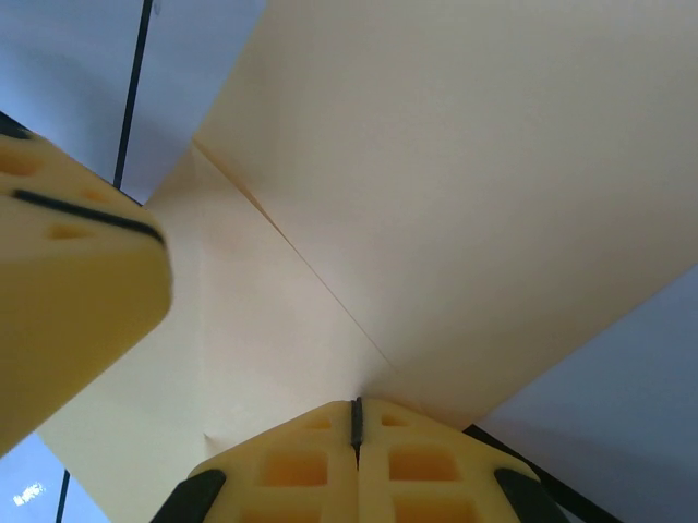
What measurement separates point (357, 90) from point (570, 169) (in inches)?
1.71

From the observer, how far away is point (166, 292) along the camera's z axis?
0.075m

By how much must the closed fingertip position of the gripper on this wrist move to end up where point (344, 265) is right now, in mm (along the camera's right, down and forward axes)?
(-3, -35, 0)

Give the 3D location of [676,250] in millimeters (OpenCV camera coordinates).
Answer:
(49, -2, 63)

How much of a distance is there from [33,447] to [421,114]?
0.700 feet

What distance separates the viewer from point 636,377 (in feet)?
0.221

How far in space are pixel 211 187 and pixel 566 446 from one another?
0.098 m

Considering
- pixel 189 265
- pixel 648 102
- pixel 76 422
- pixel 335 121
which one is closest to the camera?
pixel 648 102

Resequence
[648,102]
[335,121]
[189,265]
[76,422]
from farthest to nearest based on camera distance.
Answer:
[76,422], [189,265], [335,121], [648,102]

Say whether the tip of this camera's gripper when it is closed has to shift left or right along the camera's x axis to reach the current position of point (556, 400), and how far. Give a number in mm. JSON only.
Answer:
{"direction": "right", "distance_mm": 34}

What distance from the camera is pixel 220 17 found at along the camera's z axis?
10.4 centimetres

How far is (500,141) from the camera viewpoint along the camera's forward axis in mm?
74

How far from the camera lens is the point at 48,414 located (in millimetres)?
63

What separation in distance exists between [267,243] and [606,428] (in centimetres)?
7.8

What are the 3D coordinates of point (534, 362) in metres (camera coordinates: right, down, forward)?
(0.033, 0.017, 0.075)

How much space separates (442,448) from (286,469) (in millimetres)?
26

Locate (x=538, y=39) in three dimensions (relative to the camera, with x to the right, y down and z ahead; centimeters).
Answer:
(3.1, -3.7, 6.9)

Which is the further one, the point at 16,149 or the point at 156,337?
the point at 156,337

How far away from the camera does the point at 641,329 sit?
66 mm

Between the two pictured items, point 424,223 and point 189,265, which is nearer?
point 424,223

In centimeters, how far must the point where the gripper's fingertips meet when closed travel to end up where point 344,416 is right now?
1.4

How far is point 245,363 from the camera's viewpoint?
4.42 inches

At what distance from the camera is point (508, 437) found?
7.9 centimetres

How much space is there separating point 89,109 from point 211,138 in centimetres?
5.7

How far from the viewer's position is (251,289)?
0.356 feet

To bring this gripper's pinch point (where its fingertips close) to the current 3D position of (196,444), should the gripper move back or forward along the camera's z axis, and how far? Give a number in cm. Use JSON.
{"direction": "forward", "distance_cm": 3.4}

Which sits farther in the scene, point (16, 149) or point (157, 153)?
point (157, 153)
